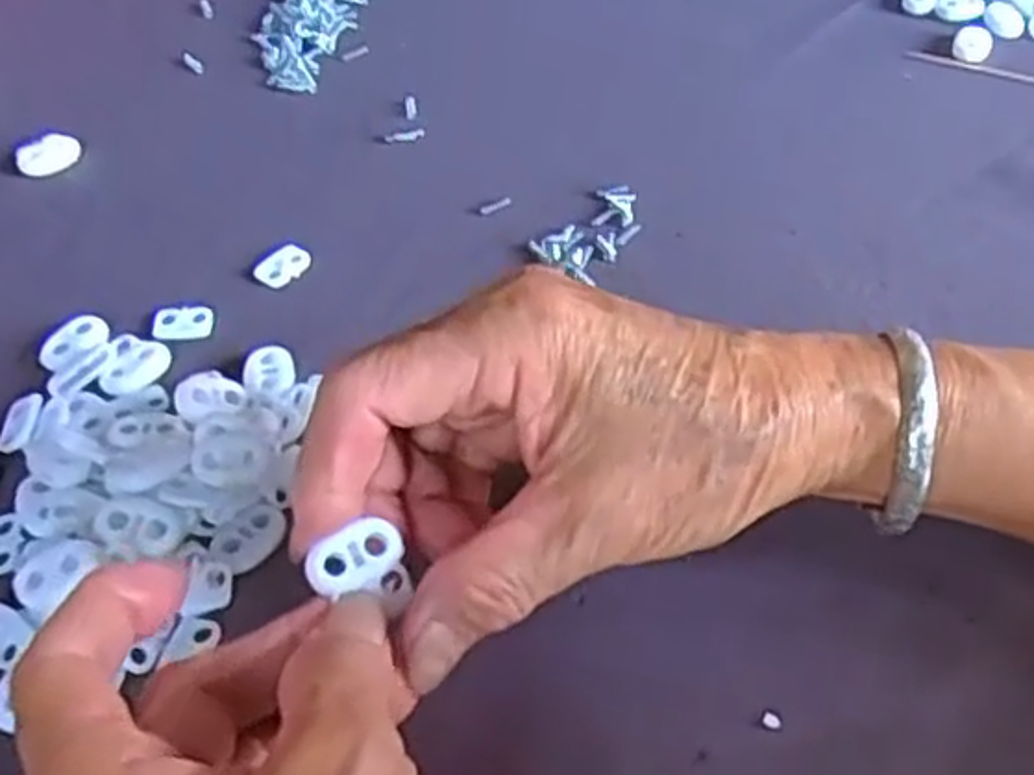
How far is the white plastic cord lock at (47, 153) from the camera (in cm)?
44.7
